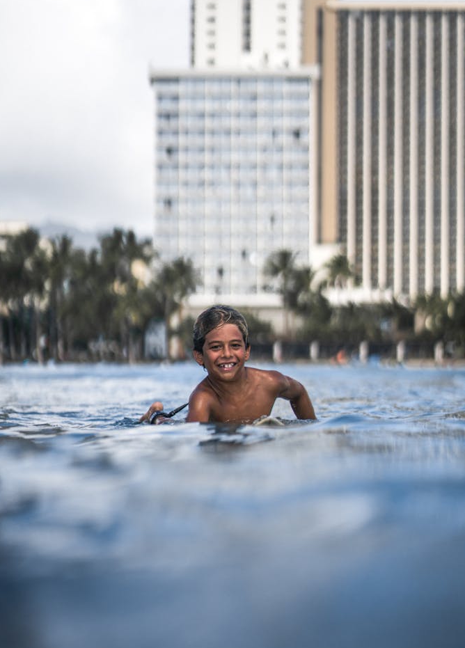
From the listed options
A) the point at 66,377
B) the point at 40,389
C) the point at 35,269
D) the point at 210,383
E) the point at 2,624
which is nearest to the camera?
the point at 2,624

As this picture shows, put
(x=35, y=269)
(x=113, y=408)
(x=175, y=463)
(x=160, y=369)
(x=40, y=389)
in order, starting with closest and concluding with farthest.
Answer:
(x=175, y=463) → (x=113, y=408) → (x=40, y=389) → (x=160, y=369) → (x=35, y=269)

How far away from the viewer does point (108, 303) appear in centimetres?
6863

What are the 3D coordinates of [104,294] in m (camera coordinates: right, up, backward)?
(-12.14, 2.78, -67.57)

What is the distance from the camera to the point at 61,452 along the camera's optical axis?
392 centimetres

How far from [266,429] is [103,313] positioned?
67281mm

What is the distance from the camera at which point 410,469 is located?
3033 mm

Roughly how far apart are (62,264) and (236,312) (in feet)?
201

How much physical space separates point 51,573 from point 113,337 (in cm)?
7861

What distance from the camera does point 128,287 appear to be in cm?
6704

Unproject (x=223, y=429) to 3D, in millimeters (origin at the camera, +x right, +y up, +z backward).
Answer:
(-59, -706, -4774)

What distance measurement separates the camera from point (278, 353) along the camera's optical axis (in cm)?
7804

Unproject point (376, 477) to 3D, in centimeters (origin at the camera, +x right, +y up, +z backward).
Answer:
(58, -62, -287)

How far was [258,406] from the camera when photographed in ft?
18.6

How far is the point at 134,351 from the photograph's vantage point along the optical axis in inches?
3126

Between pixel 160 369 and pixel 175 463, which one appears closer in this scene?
pixel 175 463

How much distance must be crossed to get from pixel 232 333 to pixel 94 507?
2763 mm

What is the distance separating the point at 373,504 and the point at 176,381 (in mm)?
23070

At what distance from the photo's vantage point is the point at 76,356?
7595 centimetres

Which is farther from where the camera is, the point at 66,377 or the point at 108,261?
the point at 108,261

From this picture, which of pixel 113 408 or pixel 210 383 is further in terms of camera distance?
pixel 113 408

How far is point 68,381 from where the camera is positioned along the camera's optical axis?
918 inches

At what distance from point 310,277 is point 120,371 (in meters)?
42.6
